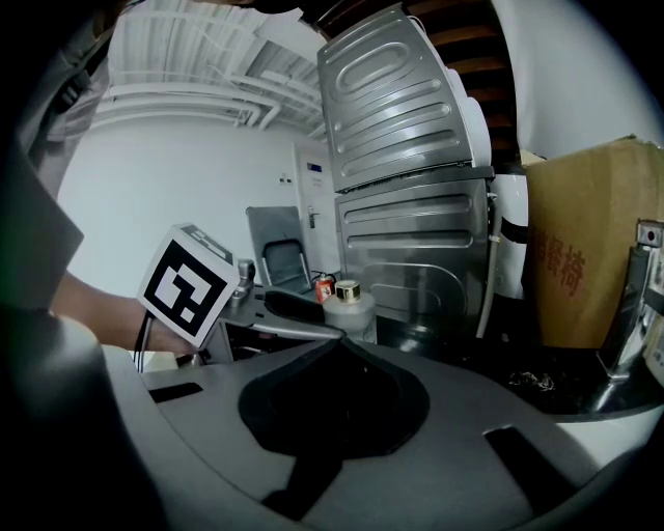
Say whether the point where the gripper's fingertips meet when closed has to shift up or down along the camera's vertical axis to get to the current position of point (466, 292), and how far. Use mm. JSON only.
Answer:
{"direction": "down", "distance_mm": 27}

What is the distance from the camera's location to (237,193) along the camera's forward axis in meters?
1.459

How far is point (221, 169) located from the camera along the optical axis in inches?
51.17

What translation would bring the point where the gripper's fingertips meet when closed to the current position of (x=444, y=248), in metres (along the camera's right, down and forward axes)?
(0.296, -0.095, 0.268)

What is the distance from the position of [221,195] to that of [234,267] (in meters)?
1.815

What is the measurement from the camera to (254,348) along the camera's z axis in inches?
4.66

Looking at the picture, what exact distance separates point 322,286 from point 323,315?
2.540 ft

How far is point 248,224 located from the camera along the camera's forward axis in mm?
1436

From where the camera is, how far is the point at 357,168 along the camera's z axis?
0.478m

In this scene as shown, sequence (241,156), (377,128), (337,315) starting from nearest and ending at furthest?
1. (337,315)
2. (377,128)
3. (241,156)

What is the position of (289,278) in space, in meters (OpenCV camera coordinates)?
(-0.550, 0.172, 1.781)

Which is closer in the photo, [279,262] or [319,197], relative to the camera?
[279,262]

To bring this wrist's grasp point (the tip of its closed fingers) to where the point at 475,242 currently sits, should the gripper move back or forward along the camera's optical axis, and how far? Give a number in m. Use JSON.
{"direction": "forward", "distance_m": 0.211}

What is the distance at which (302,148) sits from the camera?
1999 millimetres

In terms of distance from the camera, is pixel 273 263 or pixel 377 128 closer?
pixel 377 128

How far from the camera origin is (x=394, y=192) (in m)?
0.425

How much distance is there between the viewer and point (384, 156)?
0.410 metres

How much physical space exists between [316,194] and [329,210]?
1.083 feet

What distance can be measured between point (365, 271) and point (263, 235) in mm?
1340

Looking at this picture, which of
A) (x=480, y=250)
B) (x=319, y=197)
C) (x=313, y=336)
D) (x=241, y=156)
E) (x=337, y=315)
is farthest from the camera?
(x=319, y=197)

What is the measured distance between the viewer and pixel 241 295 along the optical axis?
11.9 centimetres

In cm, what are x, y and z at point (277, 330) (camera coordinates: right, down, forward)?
(-4.9, 5.5, 11.9)

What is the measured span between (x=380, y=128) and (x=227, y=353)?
610 millimetres

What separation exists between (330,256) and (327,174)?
1370mm

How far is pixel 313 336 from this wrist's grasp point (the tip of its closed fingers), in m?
0.030

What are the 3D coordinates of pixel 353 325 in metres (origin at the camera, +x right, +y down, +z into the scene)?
(0.017, 0.067, 0.163)

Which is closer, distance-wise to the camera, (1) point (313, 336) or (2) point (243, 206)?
(1) point (313, 336)
